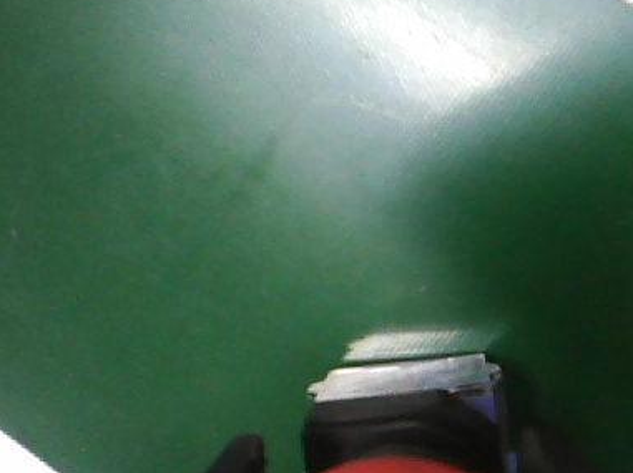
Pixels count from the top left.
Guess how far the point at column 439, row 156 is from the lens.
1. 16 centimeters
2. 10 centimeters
1. 16 centimeters
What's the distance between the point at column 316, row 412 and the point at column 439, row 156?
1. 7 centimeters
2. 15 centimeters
1. 7 centimeters
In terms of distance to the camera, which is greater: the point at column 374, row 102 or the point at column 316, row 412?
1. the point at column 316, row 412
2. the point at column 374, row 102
2. the point at column 374, row 102
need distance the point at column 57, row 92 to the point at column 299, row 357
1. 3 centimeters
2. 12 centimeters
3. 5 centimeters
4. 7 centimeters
4. 7 centimeters
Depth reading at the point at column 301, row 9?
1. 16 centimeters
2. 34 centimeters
1. 16 centimeters
